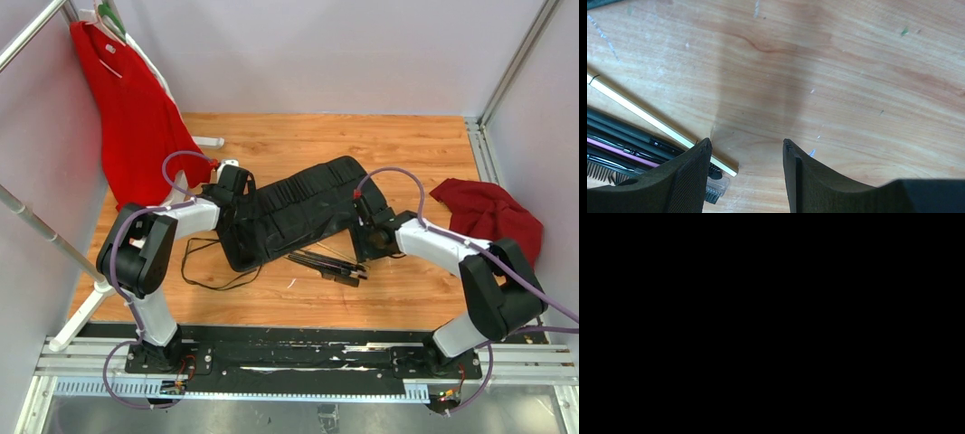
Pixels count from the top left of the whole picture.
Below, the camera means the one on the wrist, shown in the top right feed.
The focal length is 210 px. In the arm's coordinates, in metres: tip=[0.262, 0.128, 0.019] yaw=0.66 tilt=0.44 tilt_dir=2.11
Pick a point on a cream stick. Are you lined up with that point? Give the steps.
Cream stick: at (639, 110)
Spot straight below the gripper: (747, 138)
Offset right in the image ≈ -0.072 m
Offset up in the image ≈ 0.026 m
Image right, in the arm's axes = (cos(yaw), sin(yaw)) = (cos(0.66), sin(0.66)) = (0.790, 0.613)
Image up, in the arm's axes = (-sin(yaw), cos(yaw)) = (-0.613, 0.790)
Move = offset right × image right + offset up × image up = -0.072 × (0.790, 0.613) + 0.026 × (-0.613, 0.790) = (-0.073, -0.024) m
New position = tip + move = (0.262, 0.128) + (-0.073, -0.024) = (0.189, 0.104) m
Distance to move = √((-0.073)² + (-0.024)²) = 0.077 m
Lined up (within 0.02 m)? 0.077 ≥ 0.02, so no
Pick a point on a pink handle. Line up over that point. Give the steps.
Pink handle: at (599, 144)
Spot straight below the gripper: (747, 138)
Offset right in the image ≈ -0.105 m
Offset up in the image ≈ 0.000 m
Image right, in the arm's axes = (cos(yaw), sin(yaw)) = (cos(0.66), sin(0.66)) = (0.790, 0.613)
Image up, in the arm's axes = (-sin(yaw), cos(yaw)) = (-0.613, 0.790)
Move = offset right × image right + offset up × image up = -0.105 × (0.790, 0.613) + 0.000 × (-0.613, 0.790) = (-0.083, -0.064) m
New position = tip + move = (0.262, 0.128) + (-0.083, -0.064) = (0.179, 0.064) m
Distance to move = √((-0.083)² + (-0.064)²) = 0.105 m
Lined up to begin with (within 0.02 m)? 0.105 ≥ 0.02, so no
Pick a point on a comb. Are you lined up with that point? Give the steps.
Comb: at (592, 169)
Spot straight below the gripper: (747, 138)
Offset right in the image ≈ -0.119 m
Offset up in the image ≈ -0.023 m
Image right, in the arm's axes = (cos(yaw), sin(yaw)) = (cos(0.66), sin(0.66)) = (0.790, 0.613)
Image up, in the arm's axes = (-sin(yaw), cos(yaw)) = (-0.613, 0.790)
Move = offset right × image right + offset up × image up = -0.119 × (0.790, 0.613) + (-0.023) × (-0.613, 0.790) = (-0.080, -0.091) m
New position = tip + move = (0.262, 0.128) + (-0.080, -0.091) = (0.182, 0.037) m
Distance to move = √((-0.080)² + (-0.091)²) = 0.121 m
Lined up (within 0.02 m)? 0.121 ≥ 0.02, so no
